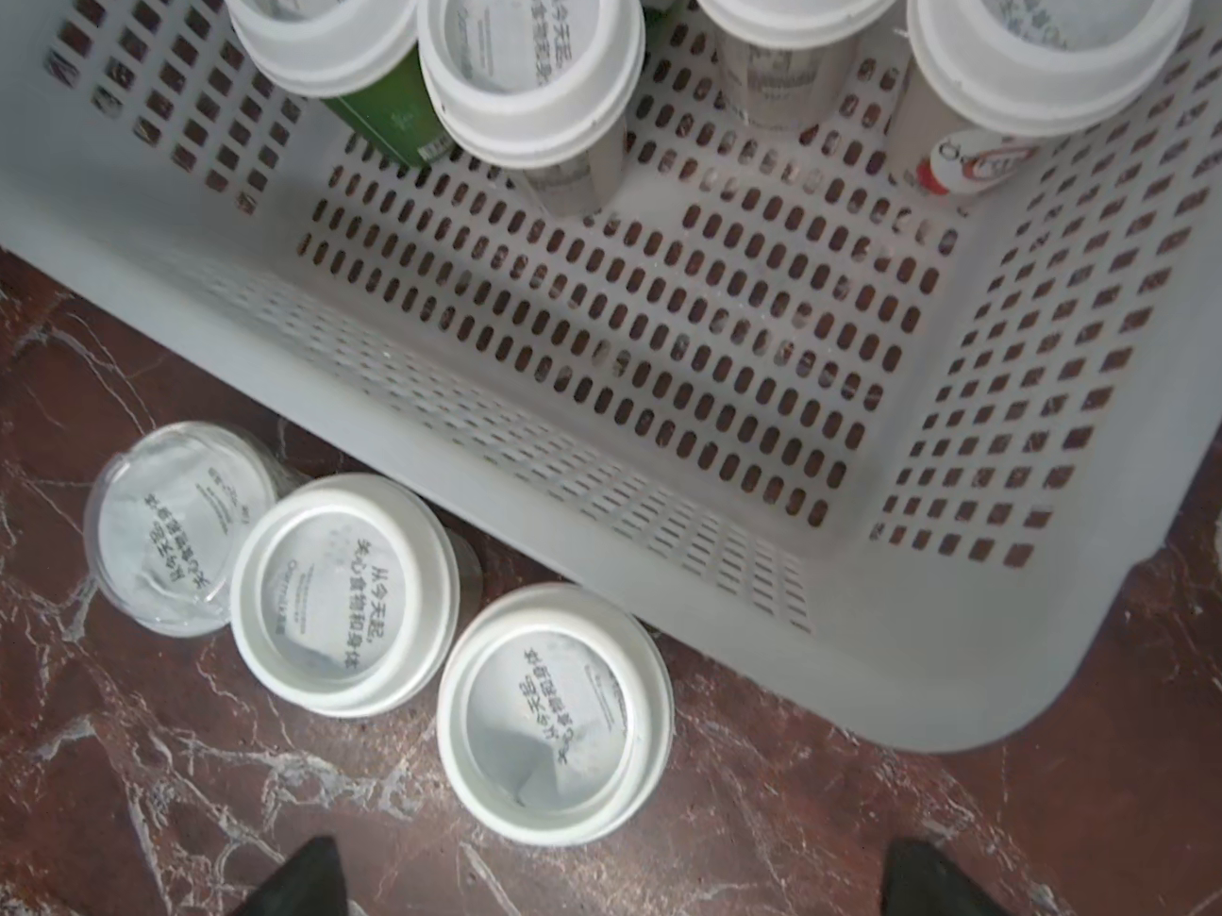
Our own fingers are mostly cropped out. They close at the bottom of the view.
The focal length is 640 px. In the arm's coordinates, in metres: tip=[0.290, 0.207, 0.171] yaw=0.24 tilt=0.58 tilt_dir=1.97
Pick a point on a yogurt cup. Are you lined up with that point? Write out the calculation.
Yogurt cup: pixel (559, 694)
Going straight down, the gripper lands at: (643, 736)
Gap right in the image ~ -0.028 m
Gap up in the image ~ 0.008 m
Image right, in the arm's axes = (cos(yaw), sin(yaw)) = (cos(0.24), sin(0.24)) = (0.971, 0.238)
Image up, in the arm's axes = (-sin(yaw), cos(yaw)) = (-0.238, 0.971)
Move = gap right * image right + gap up * image up = -0.028 * (0.971, 0.238) + 0.008 * (-0.238, 0.971) = (-0.029, 0.001) m
Goal = tip + move = (0.290, 0.207) + (-0.029, 0.001) = (0.261, 0.208) m
Distance to move = sqrt((-0.029)**2 + 0.001**2) = 0.029 m
Lined up (within 0.02 m)? 0.029 >= 0.02, so no
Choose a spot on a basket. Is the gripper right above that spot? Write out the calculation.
Basket: pixel (835, 415)
Going straight down, the gripper lands at: (643, 736)
Gap right in the image ~ 0.072 m
Gap up in the image ~ 0.104 m
Image right, in the arm's axes = (cos(yaw), sin(yaw)) = (cos(0.24), sin(0.24)) = (0.971, 0.238)
Image up, in the arm's axes = (-sin(yaw), cos(yaw)) = (-0.238, 0.971)
Move = gap right * image right + gap up * image up = 0.072 * (0.971, 0.238) + 0.104 * (-0.238, 0.971) = (0.045, 0.118) m
Goal = tip + move = (0.290, 0.207) + (0.045, 0.118) = (0.335, 0.325) m
Distance to move = sqrt(0.045**2 + 0.118**2) = 0.126 m
Lined up (within 0.02 m)? 0.126 >= 0.02, so no
